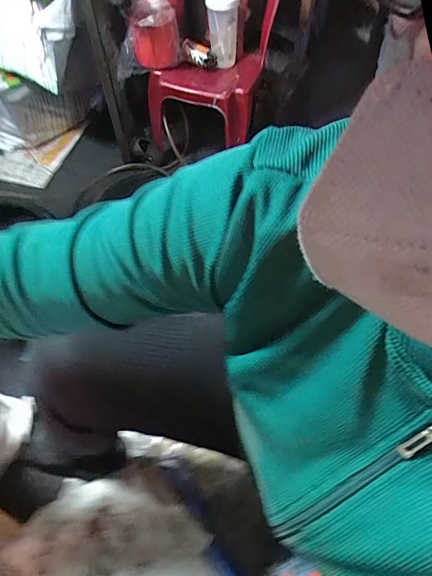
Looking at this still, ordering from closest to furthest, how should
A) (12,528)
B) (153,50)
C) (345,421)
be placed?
(345,421) < (12,528) < (153,50)

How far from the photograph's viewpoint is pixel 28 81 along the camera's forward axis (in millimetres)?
1150

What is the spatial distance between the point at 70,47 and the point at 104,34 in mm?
187

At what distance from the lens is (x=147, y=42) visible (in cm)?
115.3

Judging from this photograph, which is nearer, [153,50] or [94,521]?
[94,521]

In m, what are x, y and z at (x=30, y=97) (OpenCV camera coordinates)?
(-0.592, -0.607, 1.202)

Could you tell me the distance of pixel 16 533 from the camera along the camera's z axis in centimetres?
73.1

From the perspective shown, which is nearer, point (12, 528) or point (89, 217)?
point (89, 217)

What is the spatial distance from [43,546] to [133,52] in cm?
126.0

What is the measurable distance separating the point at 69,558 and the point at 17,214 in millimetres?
904

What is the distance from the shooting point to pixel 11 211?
1.078 metres

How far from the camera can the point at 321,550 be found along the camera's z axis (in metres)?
0.236

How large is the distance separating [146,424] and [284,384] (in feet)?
1.040

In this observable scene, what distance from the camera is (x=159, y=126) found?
1.308 meters

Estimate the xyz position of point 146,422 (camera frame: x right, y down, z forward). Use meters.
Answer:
(-0.092, 0.179, 0.502)

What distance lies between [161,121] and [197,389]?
1062 millimetres

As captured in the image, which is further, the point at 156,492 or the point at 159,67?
the point at 159,67

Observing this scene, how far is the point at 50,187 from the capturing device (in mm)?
1275

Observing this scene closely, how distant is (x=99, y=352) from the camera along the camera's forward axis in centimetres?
44.9

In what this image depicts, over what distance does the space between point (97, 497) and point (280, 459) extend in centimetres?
42.8

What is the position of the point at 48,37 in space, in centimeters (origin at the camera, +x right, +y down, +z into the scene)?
(-43.4, -64.9, 97.5)

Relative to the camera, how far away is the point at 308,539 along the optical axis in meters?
0.240

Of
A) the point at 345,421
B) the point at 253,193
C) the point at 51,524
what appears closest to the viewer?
the point at 253,193
